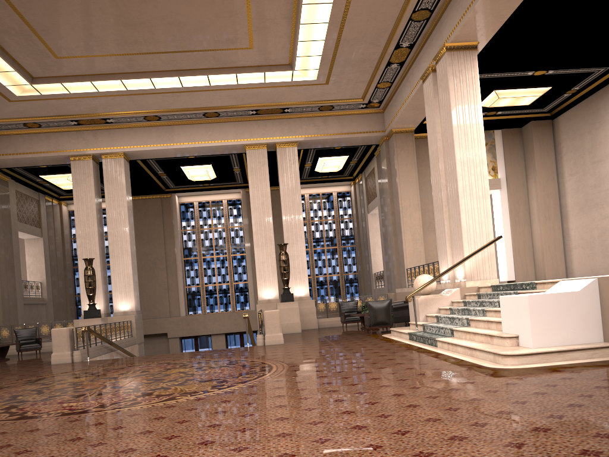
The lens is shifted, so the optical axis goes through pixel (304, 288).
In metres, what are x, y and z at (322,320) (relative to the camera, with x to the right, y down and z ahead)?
(0.59, 1.06, 17.58)

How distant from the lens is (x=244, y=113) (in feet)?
56.5

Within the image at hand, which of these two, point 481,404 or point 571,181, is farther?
point 571,181

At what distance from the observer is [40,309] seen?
21.2m

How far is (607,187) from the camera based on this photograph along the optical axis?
601 inches

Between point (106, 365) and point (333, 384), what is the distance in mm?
6280

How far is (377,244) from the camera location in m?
22.7

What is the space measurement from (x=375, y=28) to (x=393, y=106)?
421 centimetres

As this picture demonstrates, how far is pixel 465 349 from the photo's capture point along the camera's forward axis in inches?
298

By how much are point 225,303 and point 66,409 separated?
1901 cm

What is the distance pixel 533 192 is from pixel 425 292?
28.8ft

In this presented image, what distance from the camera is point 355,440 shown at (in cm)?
361

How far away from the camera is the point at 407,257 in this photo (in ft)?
56.6

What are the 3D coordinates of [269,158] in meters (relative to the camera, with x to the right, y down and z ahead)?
(-1.30, -4.86, 19.58)

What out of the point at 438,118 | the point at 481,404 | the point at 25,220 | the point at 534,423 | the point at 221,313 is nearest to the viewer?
the point at 534,423

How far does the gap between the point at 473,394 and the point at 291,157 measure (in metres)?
14.2

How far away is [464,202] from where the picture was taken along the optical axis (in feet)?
37.8

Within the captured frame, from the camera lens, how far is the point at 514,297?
6.90m

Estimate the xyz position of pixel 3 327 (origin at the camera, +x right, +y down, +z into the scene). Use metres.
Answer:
(-10.13, 1.31, 17.61)

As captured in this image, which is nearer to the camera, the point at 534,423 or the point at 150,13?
the point at 534,423

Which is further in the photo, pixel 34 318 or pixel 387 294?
pixel 34 318

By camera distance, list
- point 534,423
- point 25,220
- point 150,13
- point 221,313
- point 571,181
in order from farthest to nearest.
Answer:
point 221,313, point 25,220, point 571,181, point 150,13, point 534,423

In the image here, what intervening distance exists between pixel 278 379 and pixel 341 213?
19.3 meters
